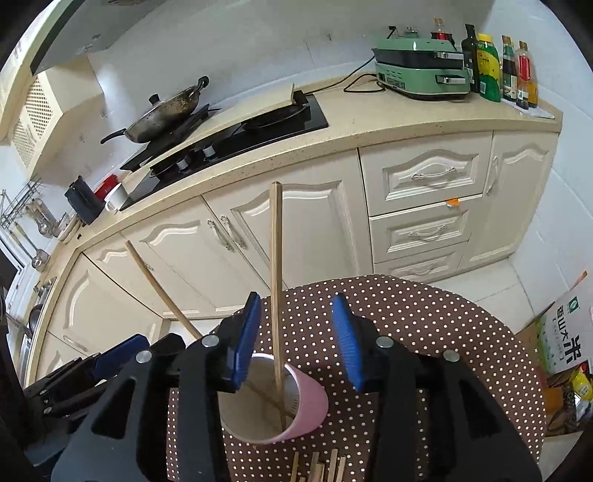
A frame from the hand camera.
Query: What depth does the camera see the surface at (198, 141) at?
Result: 22.3 in
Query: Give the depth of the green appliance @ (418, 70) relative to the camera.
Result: 16.1 in
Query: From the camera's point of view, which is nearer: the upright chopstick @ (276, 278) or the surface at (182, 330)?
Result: the upright chopstick @ (276, 278)
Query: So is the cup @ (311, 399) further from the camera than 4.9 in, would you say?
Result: yes
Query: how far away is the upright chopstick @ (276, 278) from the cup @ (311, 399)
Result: 4.4 in
